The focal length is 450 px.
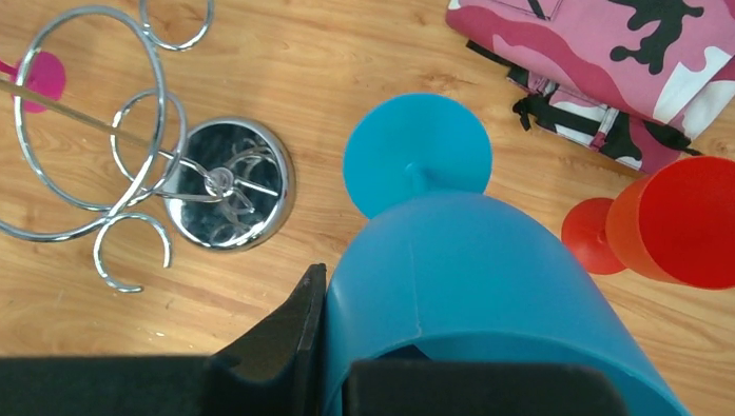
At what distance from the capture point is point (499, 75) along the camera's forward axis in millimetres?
469

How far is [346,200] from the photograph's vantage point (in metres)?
0.476

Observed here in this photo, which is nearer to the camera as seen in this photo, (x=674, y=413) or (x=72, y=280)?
(x=674, y=413)

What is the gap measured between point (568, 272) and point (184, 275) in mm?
466

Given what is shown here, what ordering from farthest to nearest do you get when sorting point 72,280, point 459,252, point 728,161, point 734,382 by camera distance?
1. point 72,280
2. point 734,382
3. point 728,161
4. point 459,252

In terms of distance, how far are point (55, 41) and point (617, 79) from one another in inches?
24.08

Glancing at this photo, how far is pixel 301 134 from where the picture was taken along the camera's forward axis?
488 millimetres

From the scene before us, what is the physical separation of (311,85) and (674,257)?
0.363m

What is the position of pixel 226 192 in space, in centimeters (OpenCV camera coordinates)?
(-14.7, -1.6, 46.7)

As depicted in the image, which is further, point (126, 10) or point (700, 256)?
point (126, 10)

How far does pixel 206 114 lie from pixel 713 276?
475 millimetres

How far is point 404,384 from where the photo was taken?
0.032m

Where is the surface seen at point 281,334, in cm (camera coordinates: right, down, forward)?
(-1.7, 2.5, 8.7)

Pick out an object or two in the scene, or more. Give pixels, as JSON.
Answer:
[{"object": "blue wine glass", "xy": [471, 282]}]

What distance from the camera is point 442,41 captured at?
47.9 centimetres

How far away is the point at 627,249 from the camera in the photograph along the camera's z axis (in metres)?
0.313

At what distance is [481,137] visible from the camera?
223mm

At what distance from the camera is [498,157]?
0.462 m
